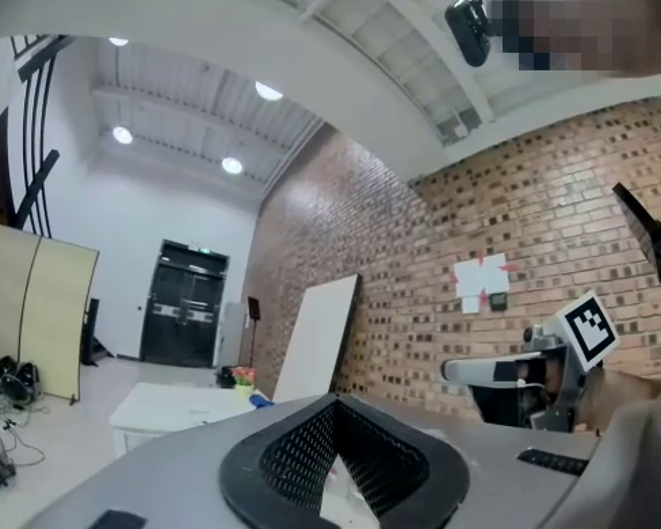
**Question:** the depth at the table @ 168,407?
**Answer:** roughly 27.3 inches

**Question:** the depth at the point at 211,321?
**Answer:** roughly 204.5 inches

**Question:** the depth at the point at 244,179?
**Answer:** roughly 255.9 inches

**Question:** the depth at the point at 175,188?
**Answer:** roughly 204.2 inches

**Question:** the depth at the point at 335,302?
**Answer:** roughly 73.5 inches

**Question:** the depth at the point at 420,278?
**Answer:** roughly 53.3 inches

